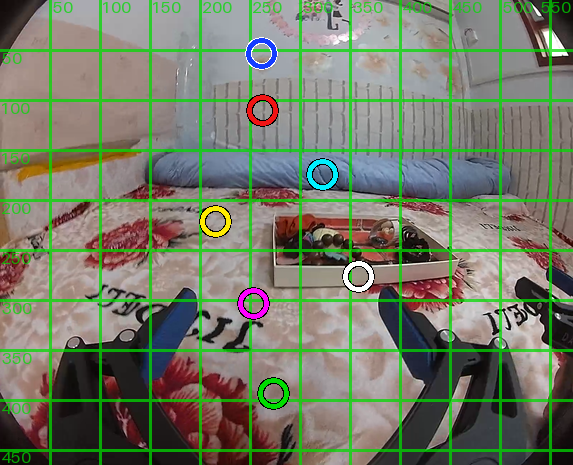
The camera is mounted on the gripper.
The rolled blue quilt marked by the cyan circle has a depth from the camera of 912 millimeters.
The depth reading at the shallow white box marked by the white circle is 295 millimeters.
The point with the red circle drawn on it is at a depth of 1225 millimeters.
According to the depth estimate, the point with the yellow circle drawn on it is 550 millimeters from the camera.
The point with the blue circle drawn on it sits 1081 millimeters from the camera.
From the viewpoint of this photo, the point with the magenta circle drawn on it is 270 millimeters away.
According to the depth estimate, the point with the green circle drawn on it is 150 millimeters from the camera.
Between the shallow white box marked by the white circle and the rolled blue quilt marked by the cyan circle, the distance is 687 millimeters.
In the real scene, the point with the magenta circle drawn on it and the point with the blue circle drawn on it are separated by 1459 millimeters, point to point.
